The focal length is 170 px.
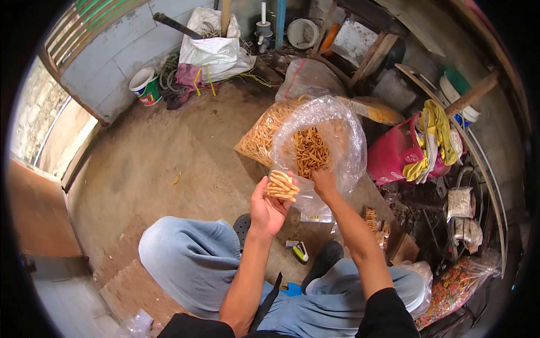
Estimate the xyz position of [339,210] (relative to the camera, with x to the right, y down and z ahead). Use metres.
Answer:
(0.184, 0.097, 0.444)

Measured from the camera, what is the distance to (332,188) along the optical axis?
515 millimetres

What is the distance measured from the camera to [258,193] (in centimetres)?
36.8

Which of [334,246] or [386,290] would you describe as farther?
[334,246]

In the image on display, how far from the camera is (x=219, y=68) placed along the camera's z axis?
0.779 meters

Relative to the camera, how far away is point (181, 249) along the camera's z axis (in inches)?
8.76

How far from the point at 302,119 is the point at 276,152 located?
0.130 m

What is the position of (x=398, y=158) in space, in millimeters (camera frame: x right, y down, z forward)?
(484, -66, 531)

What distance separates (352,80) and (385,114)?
35.4cm

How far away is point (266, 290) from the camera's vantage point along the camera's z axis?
40.4 cm

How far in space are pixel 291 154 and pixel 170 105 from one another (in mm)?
749

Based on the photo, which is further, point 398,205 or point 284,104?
point 398,205

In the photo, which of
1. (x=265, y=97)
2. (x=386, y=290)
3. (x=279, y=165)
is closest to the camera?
(x=386, y=290)

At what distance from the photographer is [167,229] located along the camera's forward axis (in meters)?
0.230

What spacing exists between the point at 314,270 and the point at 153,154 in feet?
3.131

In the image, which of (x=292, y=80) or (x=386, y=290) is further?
(x=292, y=80)

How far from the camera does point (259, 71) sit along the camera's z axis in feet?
2.928

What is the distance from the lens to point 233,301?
0.290 meters

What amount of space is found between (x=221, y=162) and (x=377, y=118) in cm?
70.9

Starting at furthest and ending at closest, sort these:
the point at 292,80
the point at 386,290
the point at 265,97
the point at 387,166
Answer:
the point at 265,97
the point at 292,80
the point at 387,166
the point at 386,290

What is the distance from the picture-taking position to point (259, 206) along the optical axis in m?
0.359

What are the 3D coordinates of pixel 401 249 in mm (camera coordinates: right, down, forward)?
(646, 369, 630)

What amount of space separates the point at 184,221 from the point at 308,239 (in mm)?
555
